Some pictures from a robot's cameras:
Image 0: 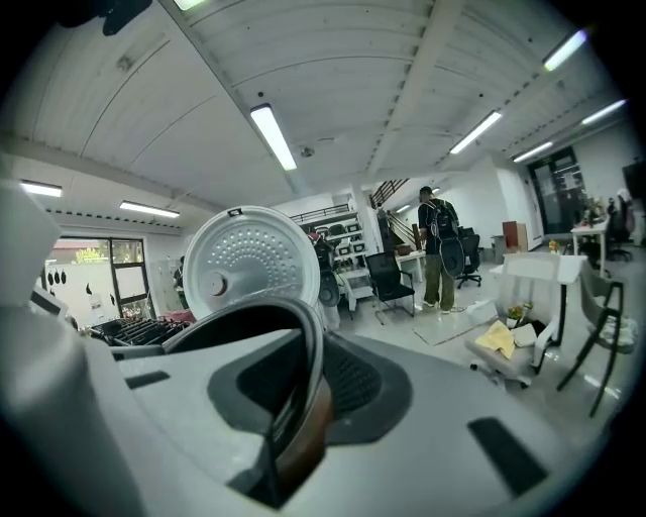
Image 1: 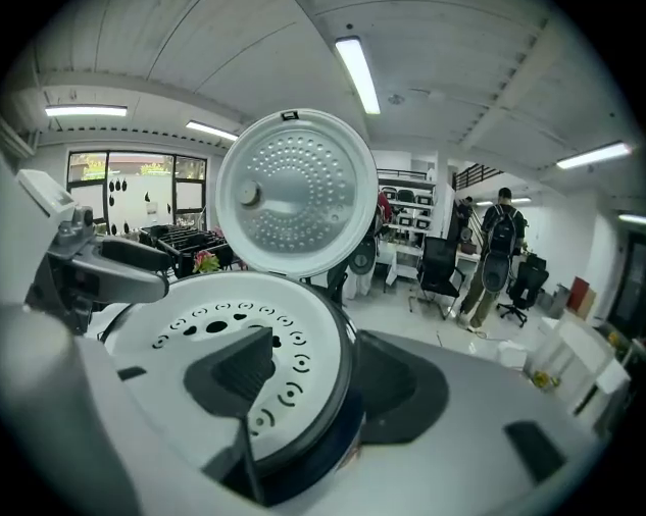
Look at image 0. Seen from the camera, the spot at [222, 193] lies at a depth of 9.2 feet.
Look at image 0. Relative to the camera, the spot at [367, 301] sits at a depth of 9.6 feet.
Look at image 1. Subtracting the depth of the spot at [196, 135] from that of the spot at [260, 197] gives -6.8 feet.
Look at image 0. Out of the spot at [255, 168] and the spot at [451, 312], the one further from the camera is the spot at [255, 168].
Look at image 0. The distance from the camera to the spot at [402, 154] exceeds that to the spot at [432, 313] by 2.5 feet.
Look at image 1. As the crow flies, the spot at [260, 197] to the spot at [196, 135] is 14.4 feet.
